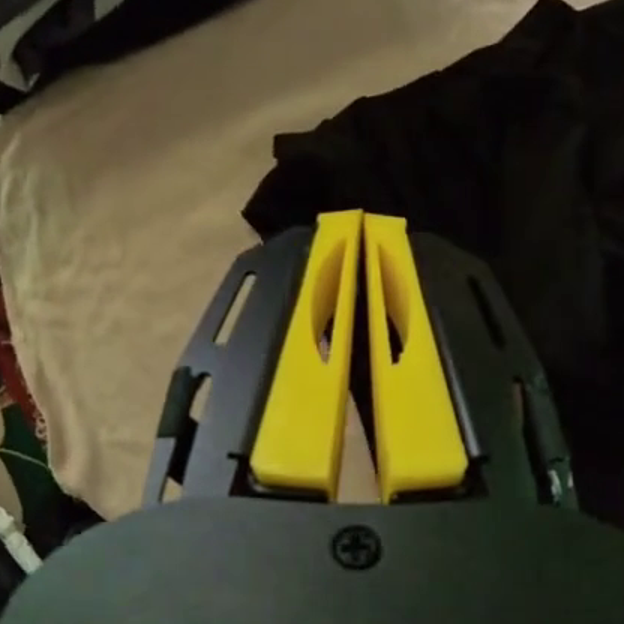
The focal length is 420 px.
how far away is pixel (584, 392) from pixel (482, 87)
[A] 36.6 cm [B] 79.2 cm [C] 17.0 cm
C
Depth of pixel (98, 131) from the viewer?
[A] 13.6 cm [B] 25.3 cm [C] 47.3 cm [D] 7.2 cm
B
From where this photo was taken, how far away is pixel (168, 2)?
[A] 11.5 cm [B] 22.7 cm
B
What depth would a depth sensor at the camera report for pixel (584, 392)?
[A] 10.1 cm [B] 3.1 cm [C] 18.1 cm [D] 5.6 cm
C
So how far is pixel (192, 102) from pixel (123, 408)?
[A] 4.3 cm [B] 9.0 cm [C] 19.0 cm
C
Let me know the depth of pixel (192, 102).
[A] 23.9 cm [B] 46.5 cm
A
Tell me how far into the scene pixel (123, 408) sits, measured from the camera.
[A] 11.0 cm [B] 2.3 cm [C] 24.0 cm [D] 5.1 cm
C
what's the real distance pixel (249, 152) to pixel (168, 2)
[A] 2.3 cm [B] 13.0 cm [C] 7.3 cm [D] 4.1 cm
B
